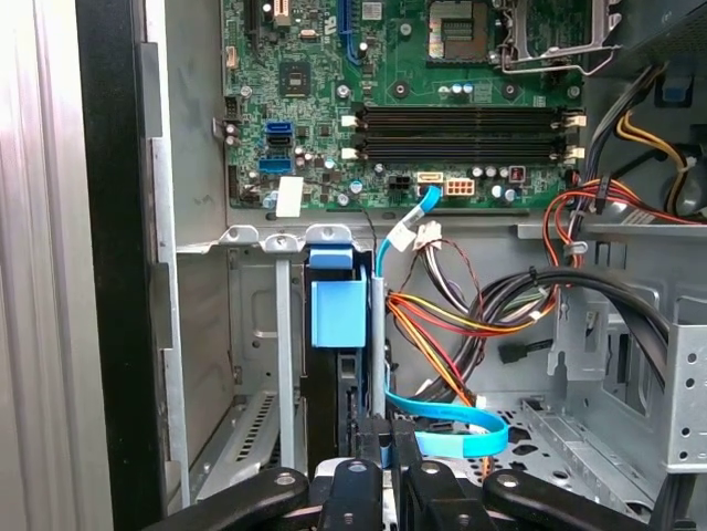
Between the spot at pixel (503, 148) and the spot at pixel (341, 229), the one that comes first in depth is the spot at pixel (341, 229).
The vector from the spot at pixel (536, 304) to the spot at pixel (42, 456) has a length of 15 inches.
From where the picture was taken, the spot at pixel (28, 149) is about 12 inches away.
The spot at pixel (536, 304) lies at roughly 11 inches from the camera.
The camera sees the spot at pixel (74, 151) at a depth of 12 inches.
Between the spot at pixel (42, 456) and the spot at pixel (526, 91), the greater distance from the camera belongs to the spot at pixel (42, 456).
In the real scene, the spot at pixel (74, 151) and the spot at pixel (526, 91) are separated by 13 inches, point to point.
The Euclidean distance from the spot at pixel (503, 148) to the spot at pixel (28, 149) measures 13 inches.
